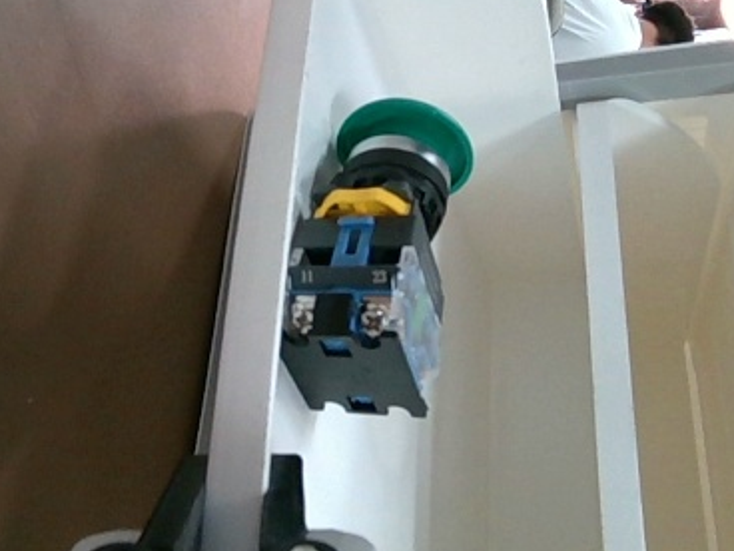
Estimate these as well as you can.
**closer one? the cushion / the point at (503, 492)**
Cushion not visible

**Along the viewing direction, how far away is the point at (543, 282)? A rough figure will do. Spell it out.**
Thirty-seven centimetres

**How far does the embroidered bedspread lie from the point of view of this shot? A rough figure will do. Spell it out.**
Embroidered bedspread not visible

**Guess how far the point at (204, 192) is from the lens. A rough figure will do. Spell it out.**
Thirty-one centimetres

**Find the button and give the pixel.**
(373, 258)

